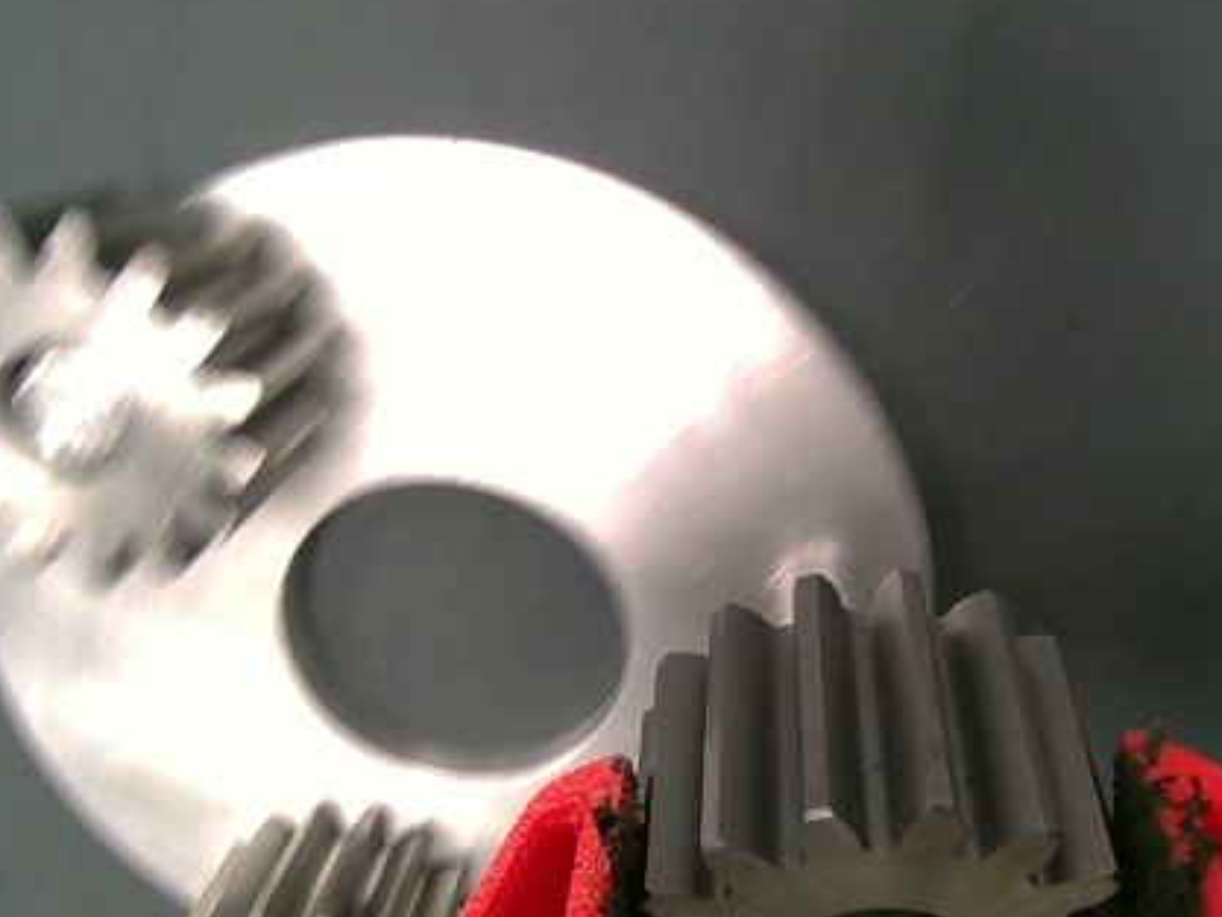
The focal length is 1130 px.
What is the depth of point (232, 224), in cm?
13.7
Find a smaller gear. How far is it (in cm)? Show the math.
Pixel: (106, 391)
Opposite edges: (73, 548), (113, 204)
Apparent span = √((113 − 73)² + (548 − 204)²) = 346 px
Real span ≈ 3.8 cm
Depth = focal length × real span ÷ apparent span = 1130 × 3.8 ÷ 346 = 12.4 cm
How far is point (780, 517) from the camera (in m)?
0.158
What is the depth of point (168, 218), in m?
0.132
